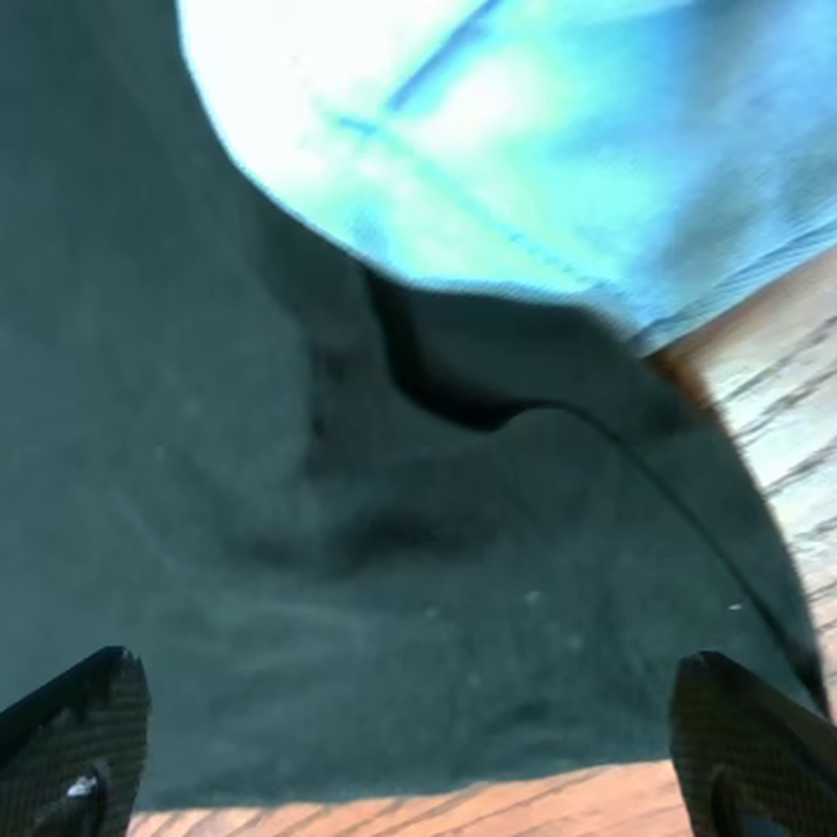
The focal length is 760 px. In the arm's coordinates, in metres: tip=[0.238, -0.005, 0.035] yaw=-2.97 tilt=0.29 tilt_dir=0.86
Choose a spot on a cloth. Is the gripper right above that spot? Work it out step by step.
Cloth: pixel (596, 154)
Going straight down, the gripper lands at: (468, 466)
Error right in the image ≈ 0.014 m
Error up in the image ≈ 0.056 m
Image right, in the arm's axes = (cos(yaw), sin(yaw)) = (cos(-2.97), sin(-2.97)) = (-0.985, -0.171)
Image up, in the arm's axes = (-sin(yaw), cos(yaw)) = (0.171, -0.985)
Move = error right × image right + error up × image up = 0.014 × (-0.985, -0.171) + 0.056 × (0.171, -0.985) = (-0.004, -0.058) m
New position = tip + move = (0.238, -0.005) + (-0.004, -0.058) = (0.234, -0.063) m
Distance to move = √((-0.004)² + (-0.058)²) = 0.058 m
Lined up (within 0.02 m)? 0.058 ≥ 0.02, so no
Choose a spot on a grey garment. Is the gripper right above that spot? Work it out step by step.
Grey garment: pixel (75, 421)
Going straight down, the gripper lands at: (468, 466)
Error right in the image ≈ -0.080 m
Error up in the image ≈ -0.005 m (measured in the arm's xy plane; from this camera angle, the point appears above the landing spot)
Image right, in the arm's axes = (cos(yaw), sin(yaw)) = (cos(-2.97), sin(-2.97)) = (-0.985, -0.171)
Image up, in the arm's axes = (-sin(yaw), cos(yaw)) = (0.171, -0.985)
Move = error right × image right + error up × image up = -0.080 × (-0.985, -0.171) + (-0.005) × (0.171, -0.985) = (0.078, 0.019) m
New position = tip + move = (0.238, -0.005) + (0.078, 0.019) = (0.316, 0.014) m
Distance to move = √(0.078² + 0.019²) = 0.080 m
Lined up (within 0.02 m)? 0.080 ≥ 0.02, so no
